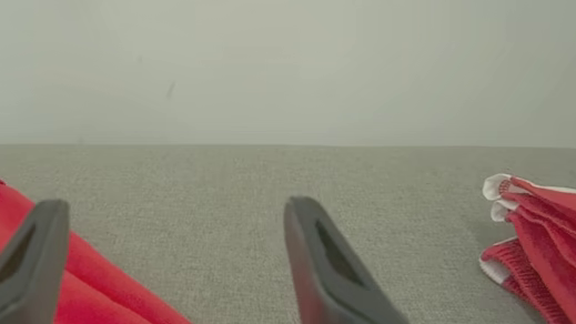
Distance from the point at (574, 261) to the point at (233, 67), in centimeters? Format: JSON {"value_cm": 39.6}
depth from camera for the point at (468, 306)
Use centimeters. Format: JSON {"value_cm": 30.6}
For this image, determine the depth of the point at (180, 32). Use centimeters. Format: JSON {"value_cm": 57.0}
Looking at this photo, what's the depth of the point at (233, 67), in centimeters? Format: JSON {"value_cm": 59.0}
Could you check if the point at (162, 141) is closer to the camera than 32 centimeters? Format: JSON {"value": false}
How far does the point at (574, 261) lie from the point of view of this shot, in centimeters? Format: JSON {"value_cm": 27.5}
